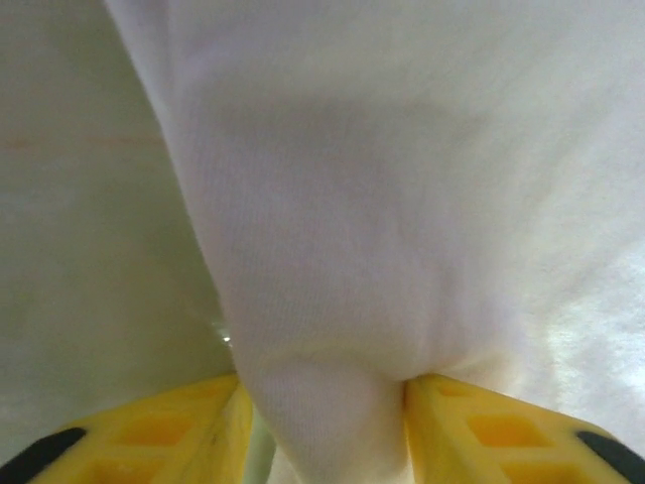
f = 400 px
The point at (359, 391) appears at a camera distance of 8.1 cm.
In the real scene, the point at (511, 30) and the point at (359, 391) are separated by 8.2 cm, point to point.
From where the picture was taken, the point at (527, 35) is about 8.5 cm away.
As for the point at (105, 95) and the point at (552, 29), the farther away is the point at (552, 29).
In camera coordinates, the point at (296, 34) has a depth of 6.5 cm.
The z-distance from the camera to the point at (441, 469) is 6.8 cm.
